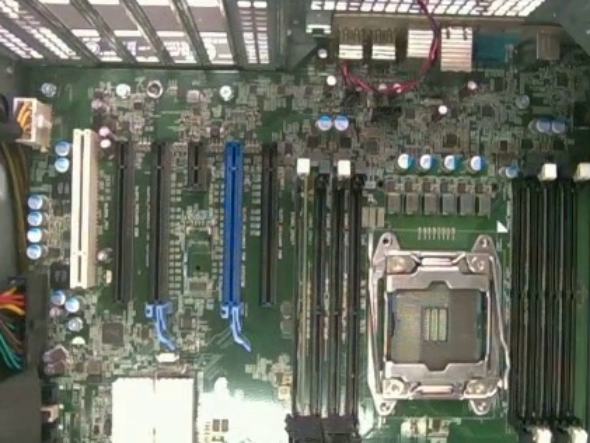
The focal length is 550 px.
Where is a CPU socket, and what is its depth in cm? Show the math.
Position in the image: (436, 313)
Opposite edges: (438, 251), (438, 397)
Apparent size = 397 - 251 = 146 px
True size ≈ 8.3 cm
Depth = focal length * true size / apparent size = 550 * 8.3 / 146 = 31.3 cm
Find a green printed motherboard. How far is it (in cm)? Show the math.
Position in the image: (271, 247)
Opposite edges: (52, 299), (588, 288)
Apparent size = sqrt((588 - 52)^2 + (299 - 288)^2) = 536 px
True size ≈ 30.6 cm
Depth = focal length * true size / apparent size = 550 * 30.6 / 536 = 31.4 cm
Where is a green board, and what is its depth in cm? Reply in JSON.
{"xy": [432, 440], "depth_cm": 31.8}
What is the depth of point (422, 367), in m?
0.313
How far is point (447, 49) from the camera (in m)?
0.291
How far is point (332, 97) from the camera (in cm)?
31.9
